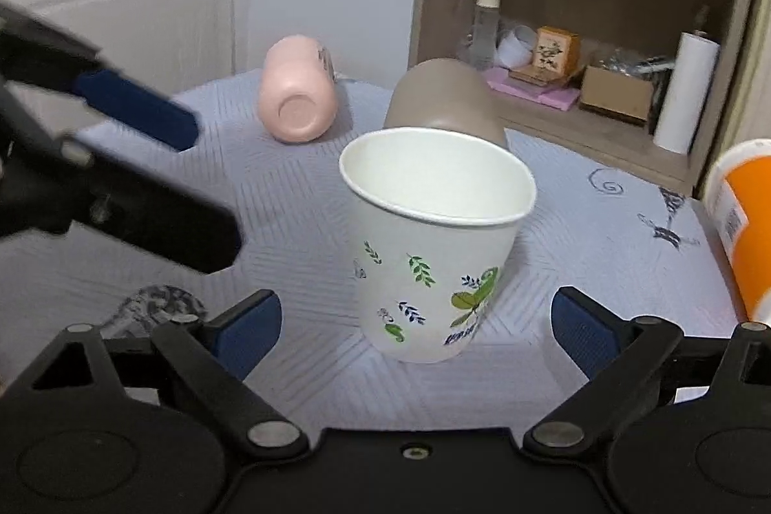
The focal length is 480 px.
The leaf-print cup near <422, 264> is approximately 0.062m in width.
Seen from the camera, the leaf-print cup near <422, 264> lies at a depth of 0.162m.
